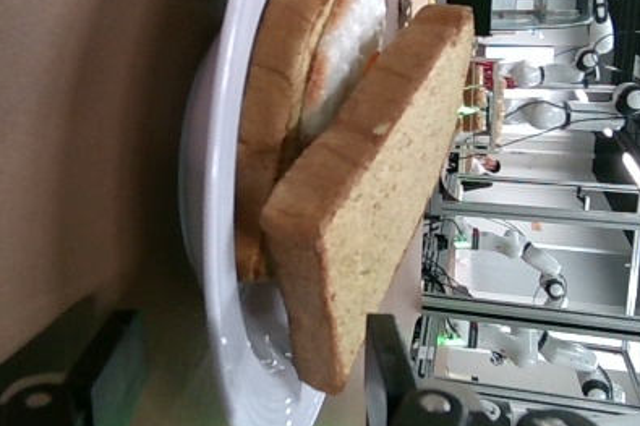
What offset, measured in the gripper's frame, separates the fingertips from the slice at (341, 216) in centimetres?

right: 2.5 centimeters, up: 3.4 centimeters, forward: 2.3 centimeters

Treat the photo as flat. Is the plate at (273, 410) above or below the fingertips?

below

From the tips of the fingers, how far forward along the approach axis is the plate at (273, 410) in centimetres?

4.5 centimeters

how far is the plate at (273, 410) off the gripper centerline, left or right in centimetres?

right: 0.4 centimeters

